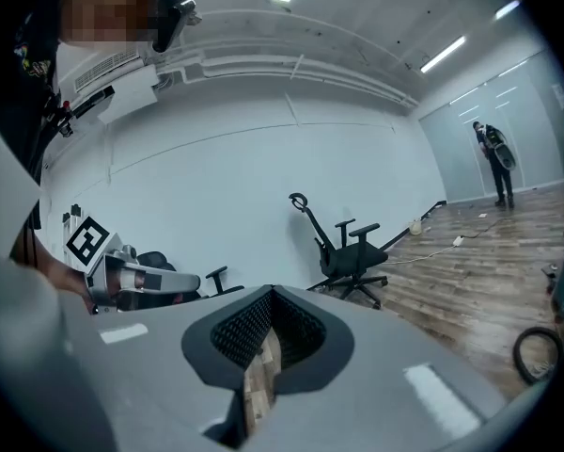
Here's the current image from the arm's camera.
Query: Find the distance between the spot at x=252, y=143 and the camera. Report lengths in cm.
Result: about 149.8 centimeters
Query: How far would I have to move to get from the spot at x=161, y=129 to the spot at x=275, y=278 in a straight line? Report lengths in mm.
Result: about 2281 millimeters
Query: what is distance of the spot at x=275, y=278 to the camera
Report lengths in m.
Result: about 1.553 meters
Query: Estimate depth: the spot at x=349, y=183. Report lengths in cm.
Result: about 184.4 centimeters
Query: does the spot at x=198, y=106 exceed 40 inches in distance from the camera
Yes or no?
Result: yes
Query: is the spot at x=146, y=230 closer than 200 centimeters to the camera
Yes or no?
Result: yes
